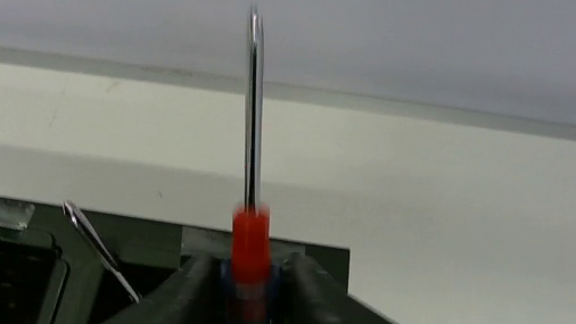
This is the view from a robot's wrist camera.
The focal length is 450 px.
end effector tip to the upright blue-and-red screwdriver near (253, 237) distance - 0.031 meters.
